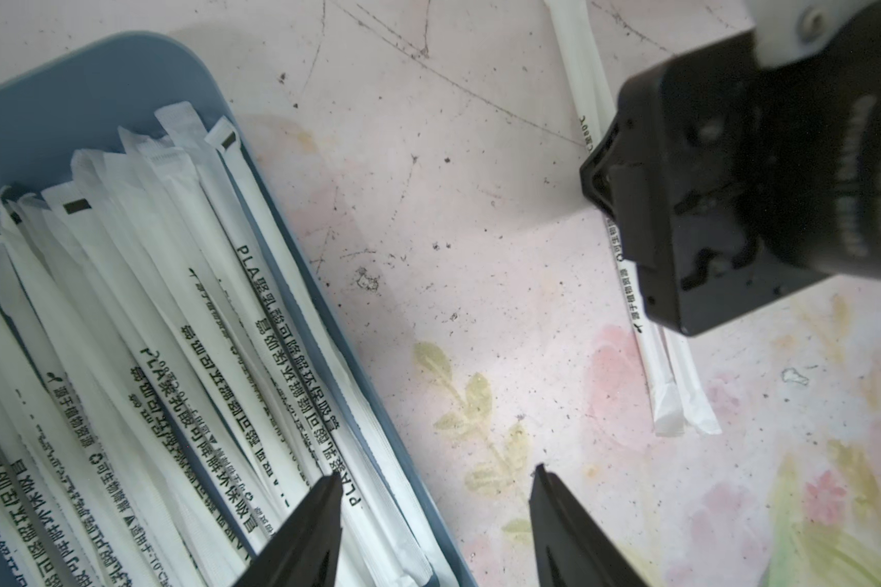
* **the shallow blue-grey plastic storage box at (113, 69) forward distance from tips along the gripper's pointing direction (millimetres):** 90
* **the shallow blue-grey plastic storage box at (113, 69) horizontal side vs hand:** left
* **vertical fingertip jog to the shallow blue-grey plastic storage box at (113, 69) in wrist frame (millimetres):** 103 up
